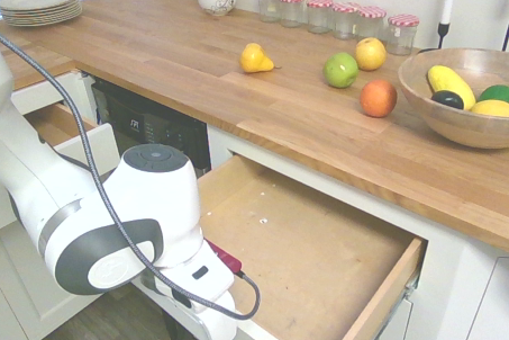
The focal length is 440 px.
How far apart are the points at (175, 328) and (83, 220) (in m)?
0.27
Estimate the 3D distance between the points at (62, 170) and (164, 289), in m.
0.18
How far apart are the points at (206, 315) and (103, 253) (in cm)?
15.9
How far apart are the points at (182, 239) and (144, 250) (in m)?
0.06
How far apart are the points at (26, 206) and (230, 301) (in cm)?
25.9
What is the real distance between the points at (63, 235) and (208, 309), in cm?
19.2
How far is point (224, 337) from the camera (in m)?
0.54
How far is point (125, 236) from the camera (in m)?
0.44
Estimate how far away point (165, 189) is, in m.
0.47
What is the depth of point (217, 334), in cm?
53.1
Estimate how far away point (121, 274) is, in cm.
44.9
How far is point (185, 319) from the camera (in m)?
0.56
